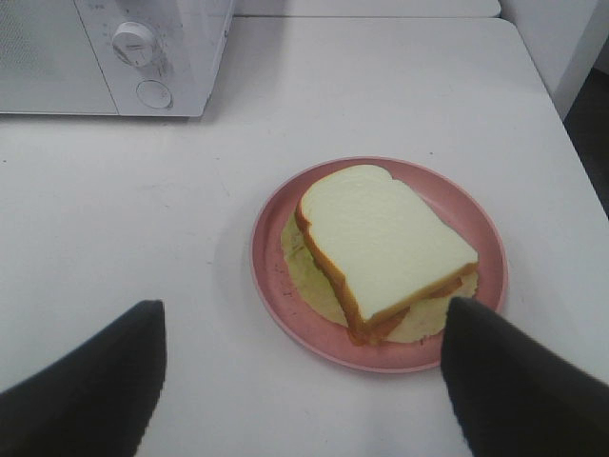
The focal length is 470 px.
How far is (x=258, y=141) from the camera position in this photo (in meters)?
0.520

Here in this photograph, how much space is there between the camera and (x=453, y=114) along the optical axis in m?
0.546

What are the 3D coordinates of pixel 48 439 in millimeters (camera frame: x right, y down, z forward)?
(-35, 32, 66)

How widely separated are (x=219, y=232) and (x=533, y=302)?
273 millimetres

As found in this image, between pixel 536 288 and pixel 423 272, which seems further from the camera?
pixel 536 288

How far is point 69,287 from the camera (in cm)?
40.3

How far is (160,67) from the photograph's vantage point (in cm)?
47.7

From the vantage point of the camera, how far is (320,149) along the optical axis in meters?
0.510

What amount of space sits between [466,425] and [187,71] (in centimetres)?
44.4

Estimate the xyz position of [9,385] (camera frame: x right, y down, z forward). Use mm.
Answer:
(-216, 128, 350)

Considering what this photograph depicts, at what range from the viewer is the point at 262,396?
0.341 metres

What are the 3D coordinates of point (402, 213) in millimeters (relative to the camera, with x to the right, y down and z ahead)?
(79, 3, 386)

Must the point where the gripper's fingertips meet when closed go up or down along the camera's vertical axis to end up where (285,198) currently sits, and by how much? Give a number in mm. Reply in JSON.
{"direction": "up", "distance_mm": 41}

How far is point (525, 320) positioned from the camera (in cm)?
37.8

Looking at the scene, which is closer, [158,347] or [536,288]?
[158,347]

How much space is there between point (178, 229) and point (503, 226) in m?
0.300

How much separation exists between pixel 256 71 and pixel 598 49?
389 millimetres

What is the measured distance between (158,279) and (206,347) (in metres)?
0.079

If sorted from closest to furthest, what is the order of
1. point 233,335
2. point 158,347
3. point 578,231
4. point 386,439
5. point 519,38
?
point 158,347, point 386,439, point 233,335, point 578,231, point 519,38

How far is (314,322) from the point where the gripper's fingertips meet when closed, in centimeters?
25.5

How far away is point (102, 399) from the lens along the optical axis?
8.4 cm

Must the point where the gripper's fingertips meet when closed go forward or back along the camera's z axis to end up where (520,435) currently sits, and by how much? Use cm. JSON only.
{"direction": "back", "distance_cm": 3.5}

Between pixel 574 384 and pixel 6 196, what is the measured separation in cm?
51.8

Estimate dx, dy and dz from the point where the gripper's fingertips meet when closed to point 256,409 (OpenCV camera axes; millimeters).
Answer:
(-34, 109, 215)

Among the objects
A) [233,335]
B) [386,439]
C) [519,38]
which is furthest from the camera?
[519,38]

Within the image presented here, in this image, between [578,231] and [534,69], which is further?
[534,69]

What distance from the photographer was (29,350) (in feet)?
1.203
